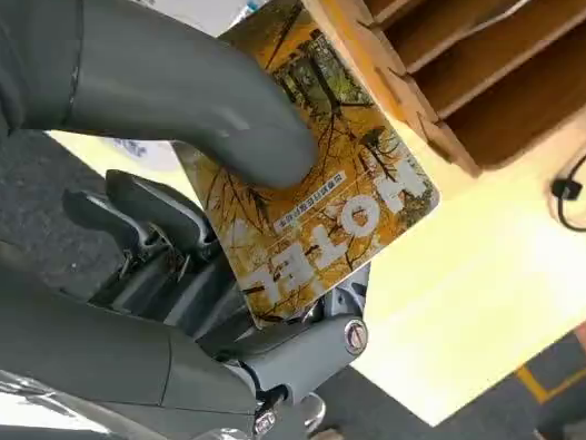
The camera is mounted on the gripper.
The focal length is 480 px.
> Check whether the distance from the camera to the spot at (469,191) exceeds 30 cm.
yes
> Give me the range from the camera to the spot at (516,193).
Around 41.4 cm.
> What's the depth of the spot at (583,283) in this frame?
Somewhere near 50.8 cm.
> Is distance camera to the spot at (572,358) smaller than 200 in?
yes
